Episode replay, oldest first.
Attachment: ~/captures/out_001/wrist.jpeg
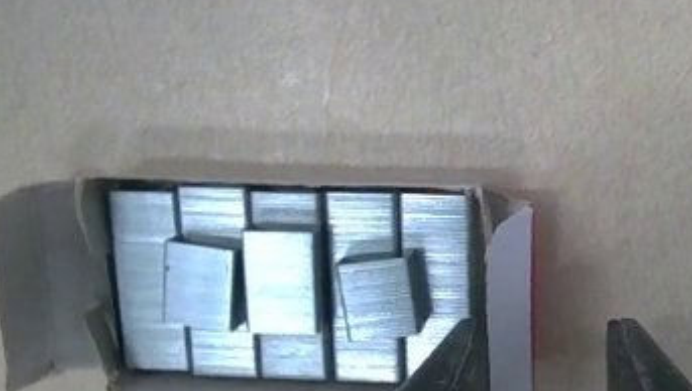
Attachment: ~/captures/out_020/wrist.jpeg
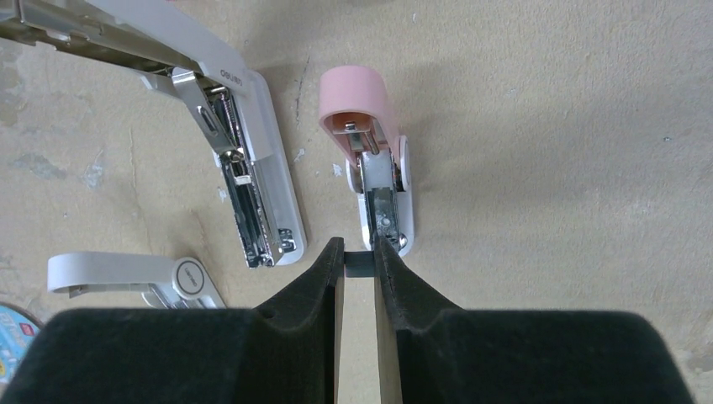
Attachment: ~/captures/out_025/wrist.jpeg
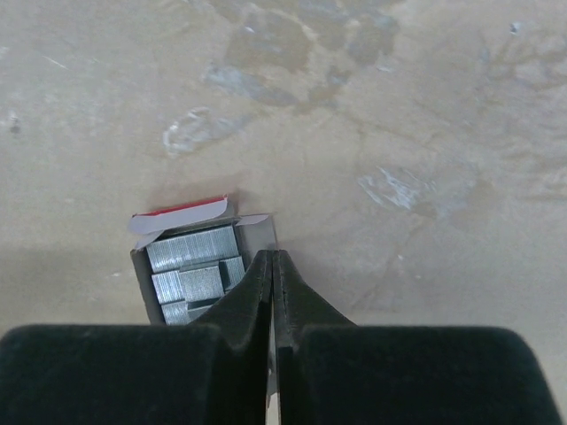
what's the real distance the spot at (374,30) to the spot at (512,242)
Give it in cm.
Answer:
10
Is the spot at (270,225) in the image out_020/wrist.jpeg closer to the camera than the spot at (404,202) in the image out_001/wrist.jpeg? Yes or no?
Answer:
no
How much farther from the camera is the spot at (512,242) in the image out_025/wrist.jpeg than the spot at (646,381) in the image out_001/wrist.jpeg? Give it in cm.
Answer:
6
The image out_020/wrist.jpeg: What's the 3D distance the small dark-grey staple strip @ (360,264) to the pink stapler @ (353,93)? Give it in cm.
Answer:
7
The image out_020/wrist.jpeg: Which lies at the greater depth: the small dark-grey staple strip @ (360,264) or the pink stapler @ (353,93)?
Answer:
small dark-grey staple strip
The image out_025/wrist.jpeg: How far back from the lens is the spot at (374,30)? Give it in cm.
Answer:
14
